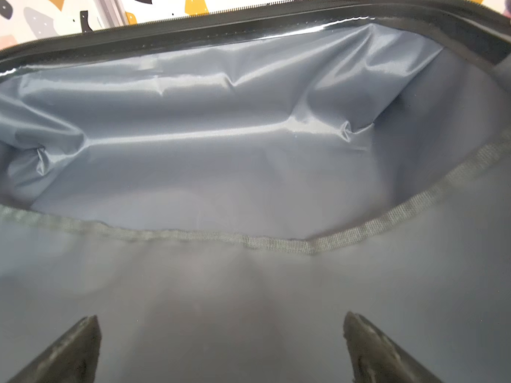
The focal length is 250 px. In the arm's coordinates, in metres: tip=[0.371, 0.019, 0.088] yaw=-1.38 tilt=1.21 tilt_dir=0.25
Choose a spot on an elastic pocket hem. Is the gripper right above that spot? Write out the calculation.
Elastic pocket hem: at (179, 235)
Where the gripper would land: (240, 364)
Offset right in the image ≈ -0.048 m
Offset up in the image ≈ 0.089 m
Image right, in the arm's axes = (cos(yaw), sin(yaw)) = (cos(-1.38), sin(-1.38)) = (0.190, -0.982)
Image up, in the arm's axes = (-sin(yaw), cos(yaw)) = (0.982, 0.190)
Move = offset right × image right + offset up × image up = -0.048 × (0.190, -0.982) + 0.089 × (0.982, 0.190) = (0.078, 0.064) m
New position = tip + move = (0.371, 0.019) + (0.078, 0.064) = (0.449, 0.083) m
Distance to move = √(0.078² + 0.064²) = 0.101 m
Lined up (within 0.02 m)? 0.101 ≥ 0.02, so no
